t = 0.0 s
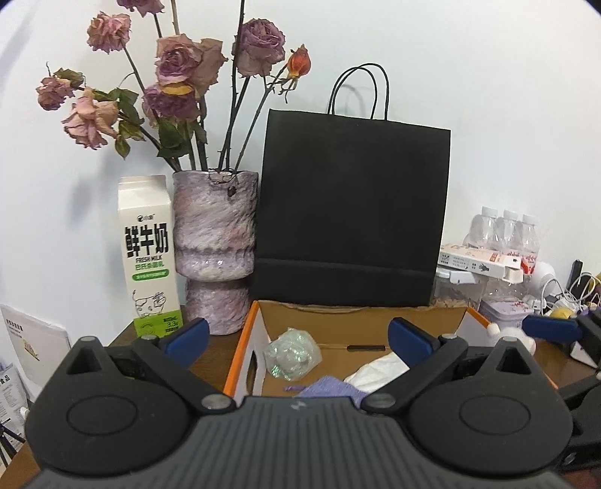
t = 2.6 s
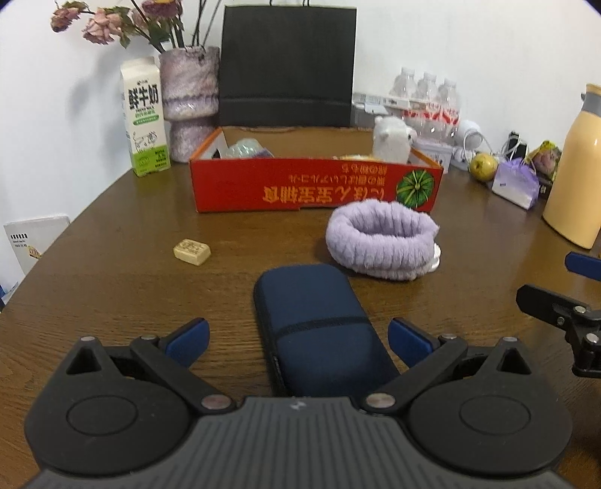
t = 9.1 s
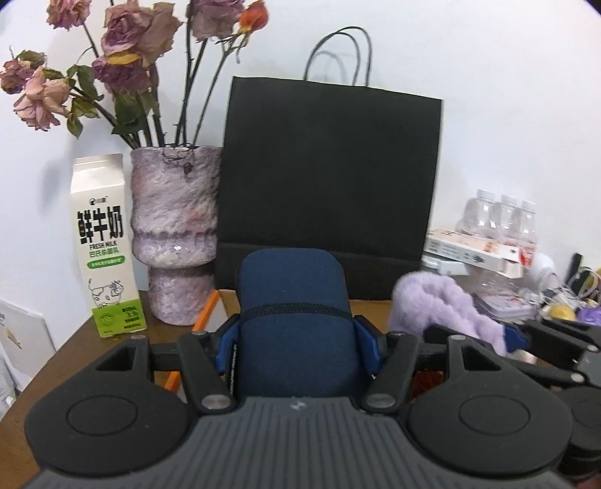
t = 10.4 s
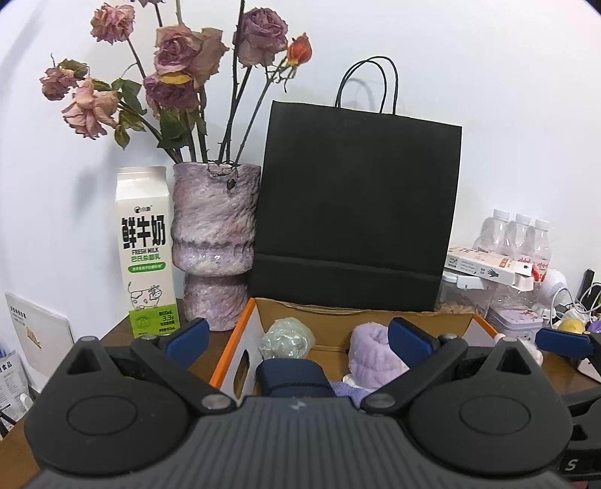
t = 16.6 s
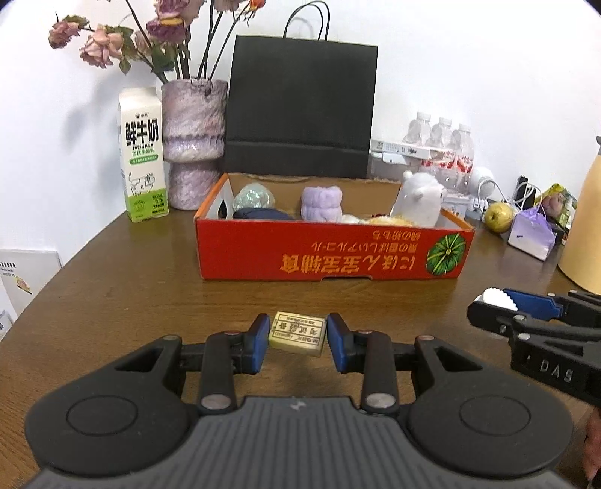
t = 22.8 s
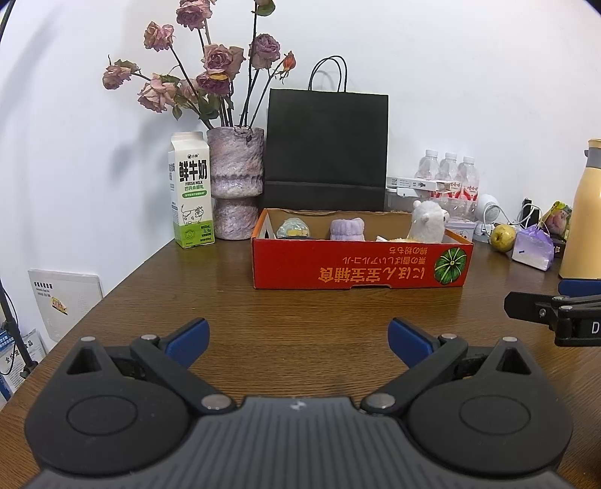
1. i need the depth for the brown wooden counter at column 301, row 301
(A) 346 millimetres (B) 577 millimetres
A
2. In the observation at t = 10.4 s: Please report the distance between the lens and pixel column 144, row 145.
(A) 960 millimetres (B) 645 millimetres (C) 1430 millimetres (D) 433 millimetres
D
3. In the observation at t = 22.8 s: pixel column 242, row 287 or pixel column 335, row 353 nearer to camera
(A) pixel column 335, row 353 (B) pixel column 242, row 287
A
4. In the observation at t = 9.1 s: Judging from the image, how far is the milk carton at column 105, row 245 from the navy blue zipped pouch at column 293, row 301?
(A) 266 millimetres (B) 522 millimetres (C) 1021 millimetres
A
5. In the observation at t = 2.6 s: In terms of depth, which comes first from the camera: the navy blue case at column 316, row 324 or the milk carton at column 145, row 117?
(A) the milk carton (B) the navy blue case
B
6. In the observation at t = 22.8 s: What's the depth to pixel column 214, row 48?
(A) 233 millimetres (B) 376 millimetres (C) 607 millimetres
B
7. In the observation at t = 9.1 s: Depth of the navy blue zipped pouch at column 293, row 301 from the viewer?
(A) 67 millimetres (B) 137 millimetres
B
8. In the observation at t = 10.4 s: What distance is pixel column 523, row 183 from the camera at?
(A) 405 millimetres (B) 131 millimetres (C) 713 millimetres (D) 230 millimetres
A
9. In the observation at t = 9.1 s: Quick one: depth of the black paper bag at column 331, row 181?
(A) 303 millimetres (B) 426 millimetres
A
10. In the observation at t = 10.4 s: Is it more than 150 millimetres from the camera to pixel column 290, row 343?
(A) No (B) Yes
B
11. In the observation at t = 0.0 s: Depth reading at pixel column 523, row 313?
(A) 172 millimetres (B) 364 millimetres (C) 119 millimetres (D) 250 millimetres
B
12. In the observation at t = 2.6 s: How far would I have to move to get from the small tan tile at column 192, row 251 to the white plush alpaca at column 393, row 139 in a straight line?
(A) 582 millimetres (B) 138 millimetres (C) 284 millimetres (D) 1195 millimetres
C
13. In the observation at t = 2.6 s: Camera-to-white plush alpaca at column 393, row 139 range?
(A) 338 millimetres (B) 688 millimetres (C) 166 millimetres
A
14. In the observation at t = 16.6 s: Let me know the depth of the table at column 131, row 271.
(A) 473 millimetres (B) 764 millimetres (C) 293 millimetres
C
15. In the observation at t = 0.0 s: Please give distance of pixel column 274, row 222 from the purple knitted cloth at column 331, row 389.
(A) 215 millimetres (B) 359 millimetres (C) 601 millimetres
A
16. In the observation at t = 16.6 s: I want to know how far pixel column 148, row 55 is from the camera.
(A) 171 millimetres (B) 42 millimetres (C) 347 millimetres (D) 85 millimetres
C
